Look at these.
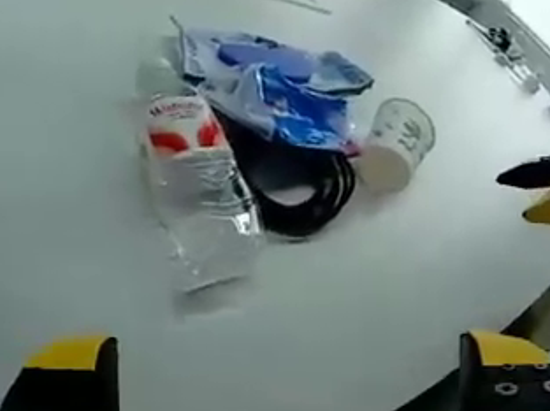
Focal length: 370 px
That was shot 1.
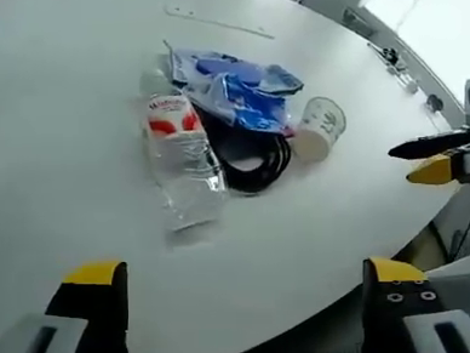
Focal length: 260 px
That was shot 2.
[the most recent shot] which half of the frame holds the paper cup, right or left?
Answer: Right
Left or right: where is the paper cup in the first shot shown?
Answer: Right
